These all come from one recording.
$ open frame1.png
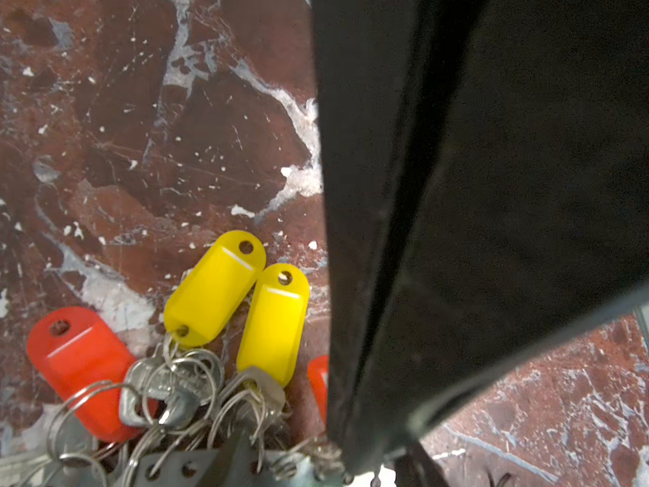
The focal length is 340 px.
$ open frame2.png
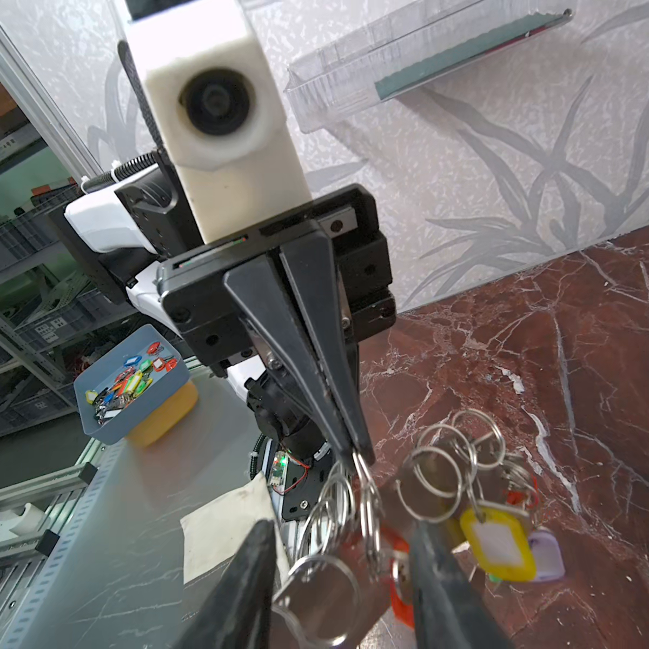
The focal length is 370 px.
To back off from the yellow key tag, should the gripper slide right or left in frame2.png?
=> Left.
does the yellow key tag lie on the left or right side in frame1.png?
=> Left.
